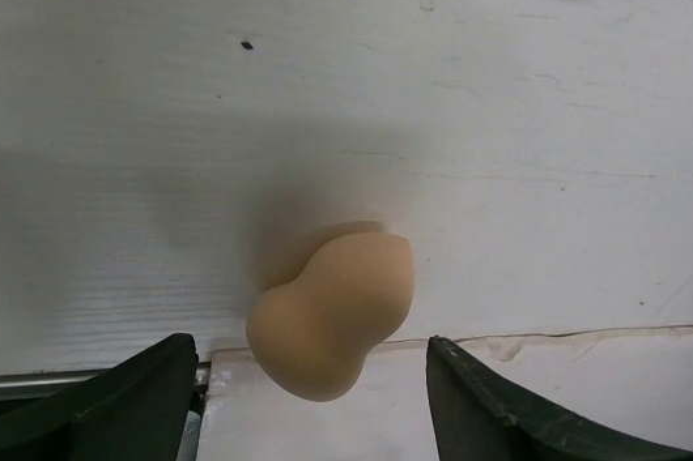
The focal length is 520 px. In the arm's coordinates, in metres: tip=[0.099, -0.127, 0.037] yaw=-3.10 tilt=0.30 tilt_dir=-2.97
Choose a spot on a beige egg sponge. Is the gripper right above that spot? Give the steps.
Beige egg sponge: pixel (330, 311)
Where the gripper would land: (307, 347)
Error right in the picture: about 0.007 m
Error up in the picture: about 0.009 m
Picture right, in the arm's axes = (cos(yaw), sin(yaw)) = (cos(-3.10), sin(-3.10)) = (-0.999, -0.042)
Picture up, in the arm's axes = (-sin(yaw), cos(yaw)) = (0.042, -0.999)
Move = error right * picture right + error up * picture up = 0.007 * (-0.999, -0.042) + 0.009 * (0.042, -0.999) = (-0.007, -0.009) m
Target = tip + move = (0.099, -0.127) + (-0.007, -0.009) = (0.092, -0.136) m
Length of the move = sqrt((-0.007)^2 + (-0.009)^2) = 0.011 m
Lined up (within 0.02 m)? 0.011 < 0.02, so yes
